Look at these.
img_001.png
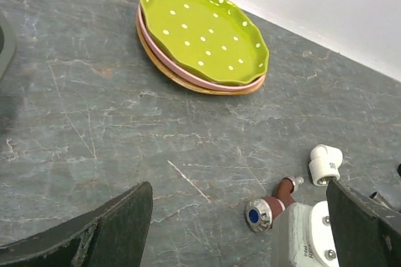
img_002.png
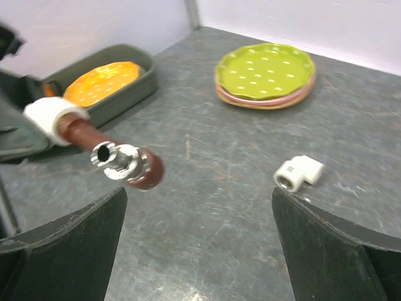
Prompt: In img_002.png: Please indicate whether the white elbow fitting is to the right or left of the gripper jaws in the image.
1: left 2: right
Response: 2: right

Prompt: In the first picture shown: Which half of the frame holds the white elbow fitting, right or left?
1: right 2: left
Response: 1: right

